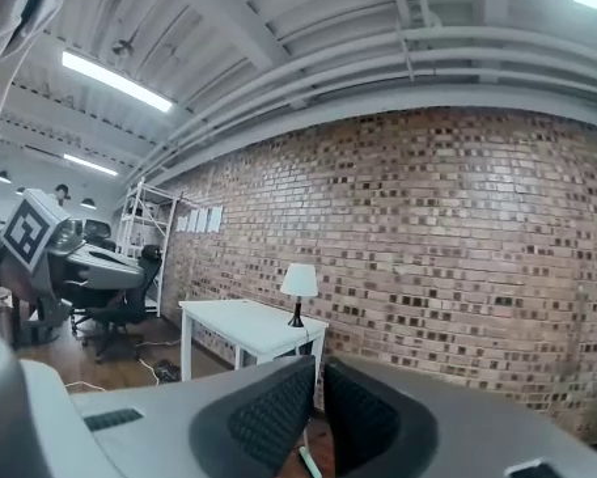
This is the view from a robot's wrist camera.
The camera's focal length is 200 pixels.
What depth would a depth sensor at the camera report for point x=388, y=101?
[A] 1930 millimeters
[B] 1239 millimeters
[B]

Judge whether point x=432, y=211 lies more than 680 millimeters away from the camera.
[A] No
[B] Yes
[B]

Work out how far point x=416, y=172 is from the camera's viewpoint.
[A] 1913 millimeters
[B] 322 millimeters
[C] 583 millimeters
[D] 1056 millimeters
[D]

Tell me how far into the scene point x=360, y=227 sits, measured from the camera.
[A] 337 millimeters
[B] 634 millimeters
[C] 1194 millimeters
[C]

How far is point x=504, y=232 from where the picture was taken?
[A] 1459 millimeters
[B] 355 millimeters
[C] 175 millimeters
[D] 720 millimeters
[D]

